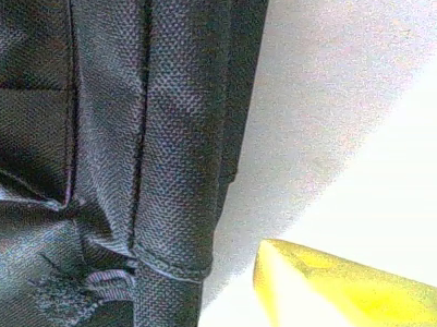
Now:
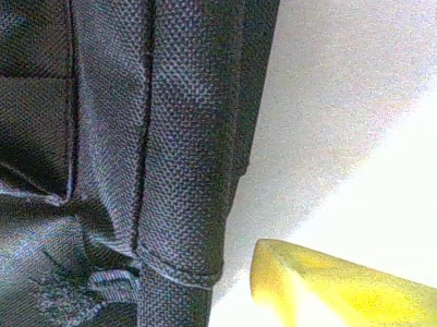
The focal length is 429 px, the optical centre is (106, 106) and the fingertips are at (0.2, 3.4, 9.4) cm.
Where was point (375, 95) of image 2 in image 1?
[355, 105]
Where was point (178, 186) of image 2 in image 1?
[171, 187]
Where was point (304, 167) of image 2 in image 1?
[292, 172]
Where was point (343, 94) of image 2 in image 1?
[326, 105]
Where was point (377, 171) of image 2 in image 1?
[360, 175]
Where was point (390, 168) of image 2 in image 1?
[372, 172]
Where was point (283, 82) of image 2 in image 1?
[270, 95]
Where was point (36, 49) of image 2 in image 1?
[39, 63]
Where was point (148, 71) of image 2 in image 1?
[144, 84]
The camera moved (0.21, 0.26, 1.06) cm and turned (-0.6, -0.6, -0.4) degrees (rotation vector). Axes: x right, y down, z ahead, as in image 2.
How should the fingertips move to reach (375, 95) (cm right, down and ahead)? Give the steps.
Match in image 1: (355, 105)
Lens distortion: small
With the camera's turn undone = (355, 105) rotated by (0.6, 0.6, 0.4) degrees = (361, 102)
Shift in x = 361 - 375 = -14 px
Pixels from centre = 361 - 106 = 255 px
Depth = (focal length * move right - pixels from centre * move ahead) / shift = (429 * 0.21 - 255 * 1.06) / (-14) = (90.09 - 270.3) / (-14) = -180.21 / (-14) = 12.9 cm
Right of the camera = (x - centre x) * depth / focal length = (375 - 106) * 12.9 / 429 = 8.1 cm
Down from the camera = (y - centre y) * depth / focal length = (95 - 106) * 12.9 / 429 = -0.3 cm
Offset = (right, down, depth) - fingertips = (8.1, -0.3, 12.9) - (0.2, 3.4, 9.4) = (7.9, -3.7, 3.5) cm
Between the fingers? no
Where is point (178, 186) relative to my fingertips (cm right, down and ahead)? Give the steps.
Match in image 1: (171, 187)
Lens distortion: small
With the camera's turn undone = (171, 187) rotated by (0.6, 0.6, 0.4) degrees = (175, 183)
Shift in x = 175 - 178 = -3 px, too small to triangulate
Depth ≈ 9.5 cm
Right of the camera = (x - centre x) * depth / focal length = (178 - 106) * 9.5 / 429 = 1.6 cm
Down from the camera = (y - centre y) * depth / focal length = (186 - 106) * 9.5 / 429 = 1.8 cm
Offset = (right, down, depth) - fingertips = (1.6, 1.8, 9.5) - (0.2, 3.4, 9.4) = (1.4, -1.6, 0.1) cm
Between the fingers? maybe
